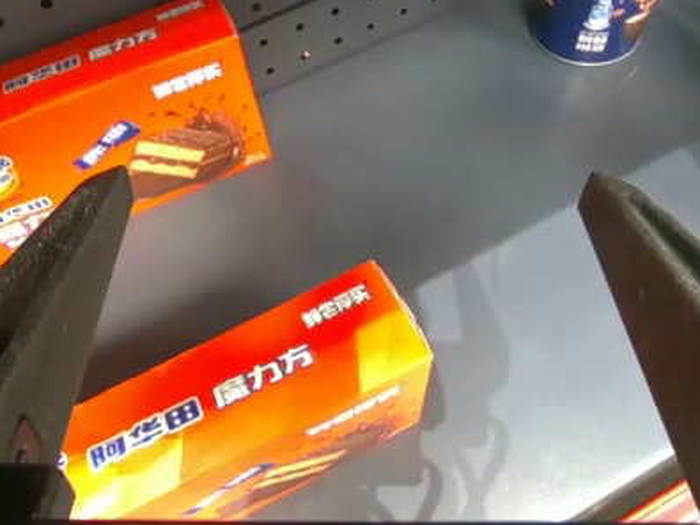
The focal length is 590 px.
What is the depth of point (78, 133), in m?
0.280
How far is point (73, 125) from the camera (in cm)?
27.4
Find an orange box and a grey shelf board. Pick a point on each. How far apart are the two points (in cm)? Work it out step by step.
Orange box: pixel (130, 96), depth ~ 27.4 cm
Grey shelf board: pixel (445, 133), depth ~ 35.1 cm
Gap in the image plane ~ 16.6 cm
Depth gap = 35.1 - 27.4 = 7.7 cm
Total distance = sqrt(gap in the image plane**2 + depth gap**2) = sqrt(16.6**2 + 7.7**2) = 18.3 cm
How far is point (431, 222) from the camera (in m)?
0.321
